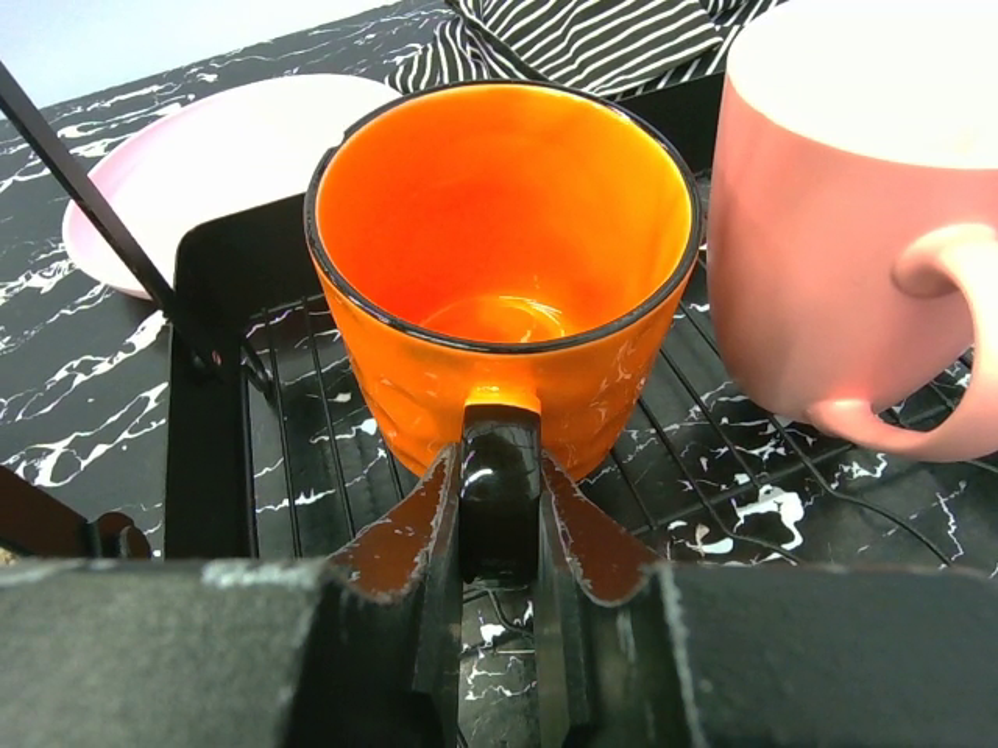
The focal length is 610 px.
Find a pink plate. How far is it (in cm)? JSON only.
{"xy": [240, 148], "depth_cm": 38.9}
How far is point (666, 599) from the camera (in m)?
0.033
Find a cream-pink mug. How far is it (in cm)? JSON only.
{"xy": [853, 217], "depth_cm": 12.4}
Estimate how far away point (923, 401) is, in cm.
22.5
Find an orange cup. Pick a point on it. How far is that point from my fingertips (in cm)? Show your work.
Where the fingertips would meet: at (498, 460), depth ≈ 14.9 cm
Orange cup: at (504, 229), depth ≈ 18.3 cm
Forward = object depth − fingertip depth = 18.3 − 14.9 = 3.4 cm
Right of the fingertips ≈ 0.2 cm
Down from the fingertips ≈ -6.5 cm
Distance = √(forward² + right² + down²) = √(3.4² + 0.2² + (-6.5)²) = 7.3 cm
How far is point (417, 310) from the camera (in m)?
0.189
